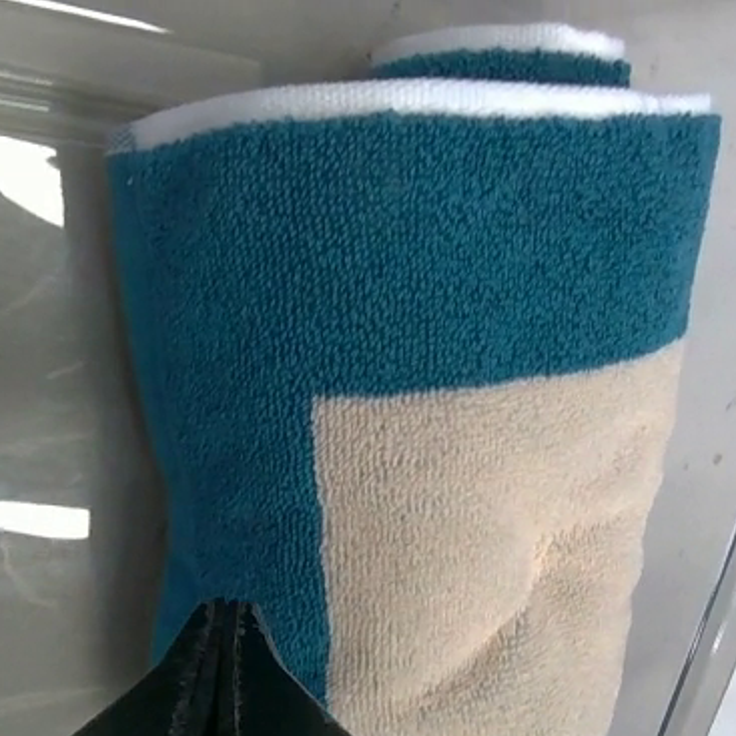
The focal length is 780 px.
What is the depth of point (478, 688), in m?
0.185
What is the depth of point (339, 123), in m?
0.133
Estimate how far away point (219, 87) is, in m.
0.173
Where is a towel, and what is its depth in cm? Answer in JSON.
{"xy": [406, 291], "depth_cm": 14.4}
